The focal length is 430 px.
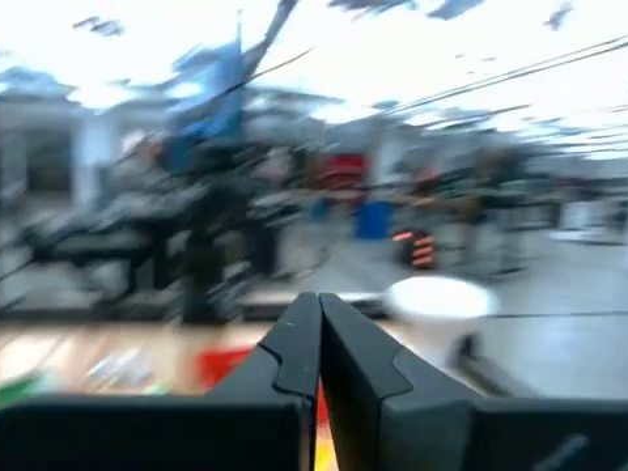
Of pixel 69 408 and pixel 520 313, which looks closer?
pixel 69 408

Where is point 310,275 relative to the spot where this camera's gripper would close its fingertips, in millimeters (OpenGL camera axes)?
(-43, -381, -4171)

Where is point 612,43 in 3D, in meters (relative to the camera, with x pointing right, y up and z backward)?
(2.819, 1.817, -4.277)

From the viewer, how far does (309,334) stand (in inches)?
3.17

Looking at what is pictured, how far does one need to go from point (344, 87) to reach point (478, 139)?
1.60 m

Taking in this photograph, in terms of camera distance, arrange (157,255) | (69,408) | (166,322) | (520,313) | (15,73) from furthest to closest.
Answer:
(520,313) → (15,73) → (157,255) → (166,322) → (69,408)

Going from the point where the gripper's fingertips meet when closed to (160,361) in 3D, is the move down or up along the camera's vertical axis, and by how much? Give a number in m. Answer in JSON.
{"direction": "down", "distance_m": 0.161}

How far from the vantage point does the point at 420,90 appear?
442.5 centimetres

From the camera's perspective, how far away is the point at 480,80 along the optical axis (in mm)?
4372

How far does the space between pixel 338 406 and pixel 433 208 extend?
499.1cm

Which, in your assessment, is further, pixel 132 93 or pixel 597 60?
pixel 597 60

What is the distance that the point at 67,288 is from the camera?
2.661ft

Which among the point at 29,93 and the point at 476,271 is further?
the point at 476,271

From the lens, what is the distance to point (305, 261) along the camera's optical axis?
4632mm

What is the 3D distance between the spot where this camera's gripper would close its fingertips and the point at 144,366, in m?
0.54

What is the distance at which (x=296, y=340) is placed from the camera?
0.08 metres

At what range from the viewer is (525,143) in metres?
4.84

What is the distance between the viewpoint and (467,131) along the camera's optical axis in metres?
4.74

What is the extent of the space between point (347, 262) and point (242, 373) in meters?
4.96

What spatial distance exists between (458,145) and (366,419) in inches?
199.04

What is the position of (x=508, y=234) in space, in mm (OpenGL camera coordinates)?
(2218, 6, -5083)

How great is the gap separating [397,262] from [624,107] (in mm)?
2753

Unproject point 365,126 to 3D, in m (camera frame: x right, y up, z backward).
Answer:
(0.536, 1.156, -4.579)

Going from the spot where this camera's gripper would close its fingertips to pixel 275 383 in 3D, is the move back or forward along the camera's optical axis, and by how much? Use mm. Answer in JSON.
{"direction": "back", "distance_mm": 48}

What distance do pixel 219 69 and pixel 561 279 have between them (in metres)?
4.24

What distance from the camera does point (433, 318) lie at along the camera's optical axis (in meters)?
0.39

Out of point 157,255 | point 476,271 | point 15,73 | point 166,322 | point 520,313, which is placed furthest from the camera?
point 476,271
